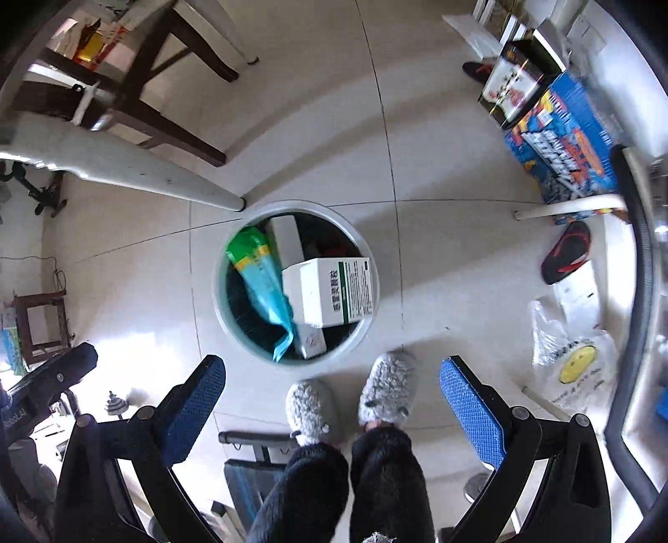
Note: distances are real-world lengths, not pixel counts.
* **straight-line distance pixel (429,287) to pixel (283,465):** 65 cm
* **estimated depth of pixel (490,252):** 54 cm
* **est. distance pixel (251,478) to pixel (490,252):** 93 cm
* **lens-to-pixel (324,69) distance:** 58 cm
* **point-to-point distance pixel (213,221)–pixel (207,298):** 23 cm
* **distance from camera to pixel (283,465):** 62 cm
